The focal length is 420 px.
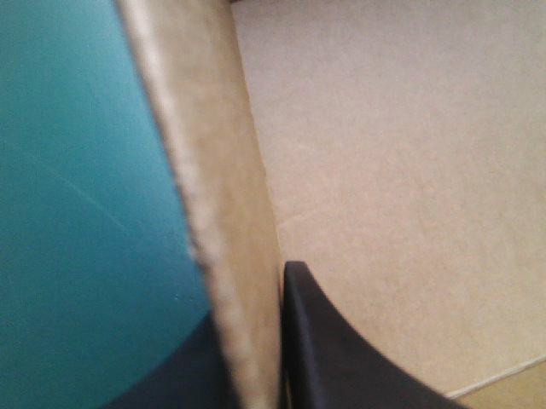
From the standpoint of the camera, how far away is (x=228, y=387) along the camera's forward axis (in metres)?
0.06

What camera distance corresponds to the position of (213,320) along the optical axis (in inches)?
3.36

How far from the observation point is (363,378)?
0.07 meters

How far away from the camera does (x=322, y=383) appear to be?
64 mm

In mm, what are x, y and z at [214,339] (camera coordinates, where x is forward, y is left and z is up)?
(79, 10, -29)

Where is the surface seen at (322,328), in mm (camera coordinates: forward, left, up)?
(82, -10, -28)

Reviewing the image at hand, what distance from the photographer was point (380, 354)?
7.4 cm

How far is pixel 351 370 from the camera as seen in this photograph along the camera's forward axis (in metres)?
0.07

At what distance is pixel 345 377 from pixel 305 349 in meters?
0.01

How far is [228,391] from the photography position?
62 millimetres

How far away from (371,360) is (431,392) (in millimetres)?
12

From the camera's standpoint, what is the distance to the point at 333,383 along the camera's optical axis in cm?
6.4

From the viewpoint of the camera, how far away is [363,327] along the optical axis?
0.18 metres

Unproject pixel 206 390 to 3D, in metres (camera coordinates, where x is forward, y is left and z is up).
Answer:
(0.062, 0.009, -0.030)
